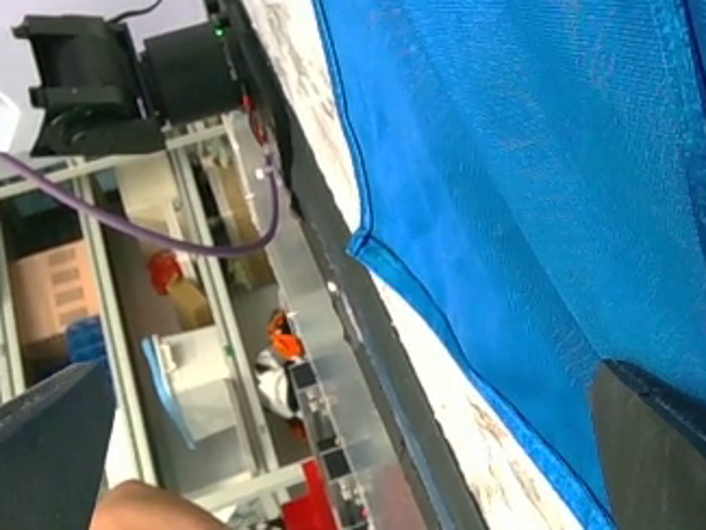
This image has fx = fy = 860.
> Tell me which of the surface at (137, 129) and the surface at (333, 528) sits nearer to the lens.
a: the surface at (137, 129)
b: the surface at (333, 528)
a: the surface at (137, 129)
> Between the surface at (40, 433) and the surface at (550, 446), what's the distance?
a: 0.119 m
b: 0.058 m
a: 0.119 m
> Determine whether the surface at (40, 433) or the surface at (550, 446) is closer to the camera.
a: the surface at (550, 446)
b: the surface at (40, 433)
b: the surface at (40, 433)
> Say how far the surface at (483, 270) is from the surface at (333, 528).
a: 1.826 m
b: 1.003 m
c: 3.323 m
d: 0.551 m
b: 1.003 m
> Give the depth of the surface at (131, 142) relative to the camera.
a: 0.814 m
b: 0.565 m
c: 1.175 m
b: 0.565 m
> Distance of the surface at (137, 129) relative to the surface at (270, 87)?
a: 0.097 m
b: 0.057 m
a: 0.097 m
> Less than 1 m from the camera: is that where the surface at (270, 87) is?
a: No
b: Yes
b: Yes
